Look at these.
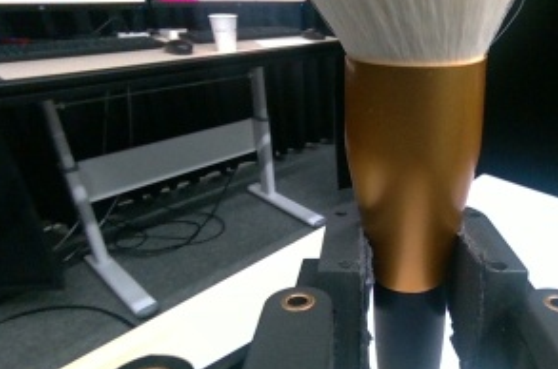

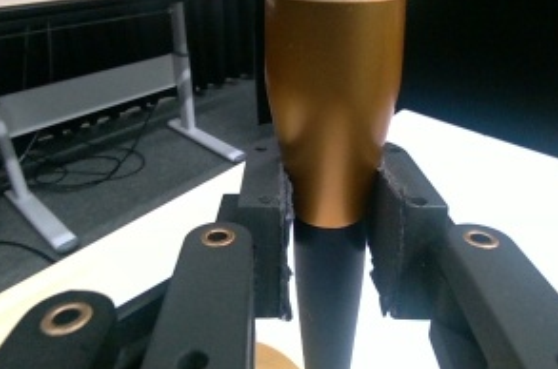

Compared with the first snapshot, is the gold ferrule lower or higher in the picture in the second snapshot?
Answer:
Higher.
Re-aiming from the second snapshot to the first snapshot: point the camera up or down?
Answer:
Up.
